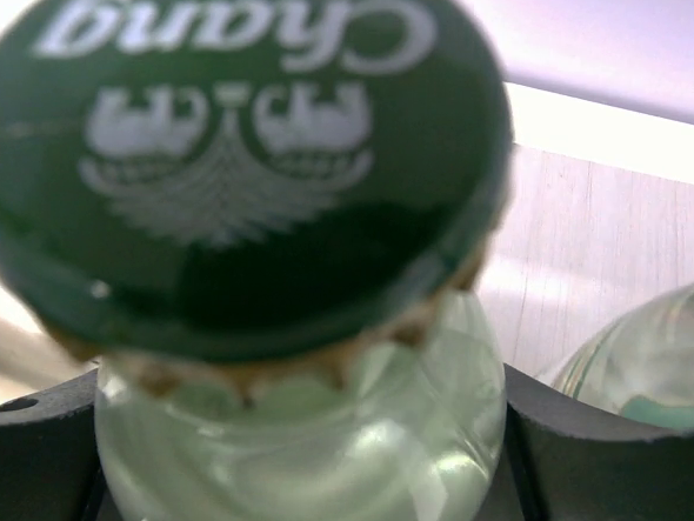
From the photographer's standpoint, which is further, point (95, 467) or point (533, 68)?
point (533, 68)

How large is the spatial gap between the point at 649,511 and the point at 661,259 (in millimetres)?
194

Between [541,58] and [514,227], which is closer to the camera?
[514,227]

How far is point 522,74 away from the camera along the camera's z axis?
0.337m

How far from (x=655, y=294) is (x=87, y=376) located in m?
0.214

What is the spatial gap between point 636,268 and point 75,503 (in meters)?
0.220

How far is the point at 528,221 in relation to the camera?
21.4 centimetres

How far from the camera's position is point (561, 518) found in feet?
0.205

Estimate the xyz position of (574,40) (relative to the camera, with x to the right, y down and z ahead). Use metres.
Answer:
(0.150, -0.145, 0.305)

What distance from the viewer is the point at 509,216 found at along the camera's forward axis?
21.5 cm

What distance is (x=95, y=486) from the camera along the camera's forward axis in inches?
2.93

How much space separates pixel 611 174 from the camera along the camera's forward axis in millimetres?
228

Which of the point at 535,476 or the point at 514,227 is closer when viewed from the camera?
the point at 535,476

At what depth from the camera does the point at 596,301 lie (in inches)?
7.73

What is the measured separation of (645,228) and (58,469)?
0.238 meters

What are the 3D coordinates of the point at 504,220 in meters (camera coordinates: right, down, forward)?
(0.073, -0.018, 0.215)

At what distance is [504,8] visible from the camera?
0.302m
